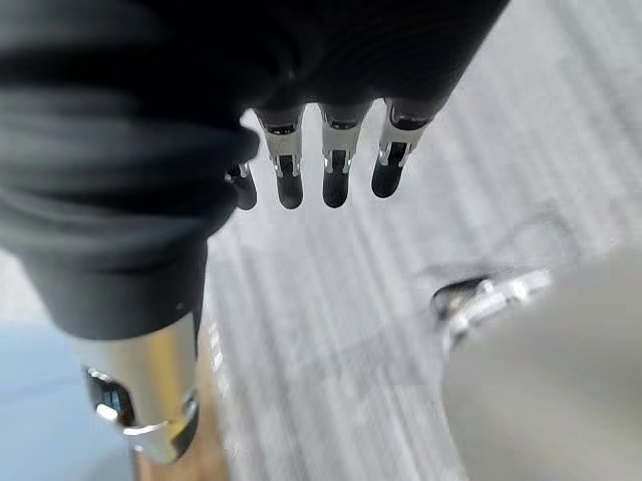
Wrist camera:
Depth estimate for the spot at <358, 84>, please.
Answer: 0.074 meters, roughly.
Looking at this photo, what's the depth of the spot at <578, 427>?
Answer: About 0.162 meters from the camera.
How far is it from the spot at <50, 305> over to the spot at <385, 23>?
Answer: roughly 0.087 meters
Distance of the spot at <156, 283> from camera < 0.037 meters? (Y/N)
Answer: N
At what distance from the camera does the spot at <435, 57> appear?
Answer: About 0.069 meters.
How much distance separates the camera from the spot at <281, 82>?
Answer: The camera is 0.065 meters from the spot at <281, 82>.
